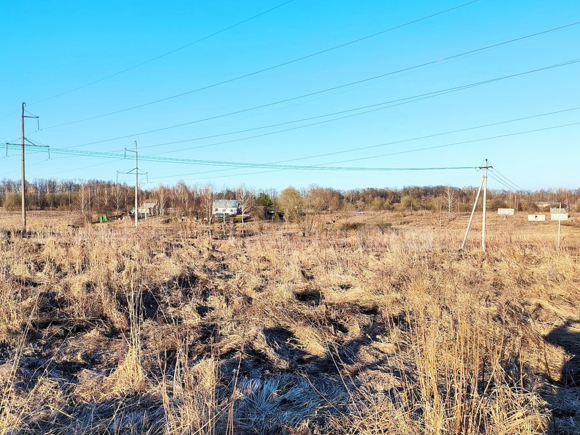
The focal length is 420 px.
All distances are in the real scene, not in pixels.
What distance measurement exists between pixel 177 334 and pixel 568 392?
4.32 m

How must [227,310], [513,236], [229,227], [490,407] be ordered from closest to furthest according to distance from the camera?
[490,407]
[227,310]
[513,236]
[229,227]

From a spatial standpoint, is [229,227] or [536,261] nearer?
[536,261]

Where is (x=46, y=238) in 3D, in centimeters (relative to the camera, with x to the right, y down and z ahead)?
(-773, 67, 1430)

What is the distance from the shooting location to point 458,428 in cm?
265

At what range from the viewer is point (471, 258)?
39.3 feet

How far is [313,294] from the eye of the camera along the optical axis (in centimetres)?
830

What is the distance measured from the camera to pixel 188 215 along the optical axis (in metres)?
41.1

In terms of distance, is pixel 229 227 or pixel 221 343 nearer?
pixel 221 343

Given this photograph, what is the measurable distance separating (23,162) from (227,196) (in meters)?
43.5

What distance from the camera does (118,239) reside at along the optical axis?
45.8 feet

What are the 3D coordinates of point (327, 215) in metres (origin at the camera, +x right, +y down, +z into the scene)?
(4.05, -0.23, 44.50)

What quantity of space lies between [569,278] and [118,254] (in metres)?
10.9

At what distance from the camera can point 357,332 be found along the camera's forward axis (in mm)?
5755

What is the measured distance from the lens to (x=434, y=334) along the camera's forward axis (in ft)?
11.7

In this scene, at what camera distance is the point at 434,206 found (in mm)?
61577

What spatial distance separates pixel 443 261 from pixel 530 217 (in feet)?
82.3

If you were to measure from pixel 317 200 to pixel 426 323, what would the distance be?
38.6m

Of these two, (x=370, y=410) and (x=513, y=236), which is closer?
(x=370, y=410)

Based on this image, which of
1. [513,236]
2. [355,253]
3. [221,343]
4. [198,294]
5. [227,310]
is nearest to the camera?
[221,343]

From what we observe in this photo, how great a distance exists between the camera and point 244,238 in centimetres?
1886

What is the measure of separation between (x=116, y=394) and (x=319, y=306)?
3.70 metres

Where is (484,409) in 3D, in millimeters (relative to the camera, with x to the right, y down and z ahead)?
(1355, 1336, 2806)
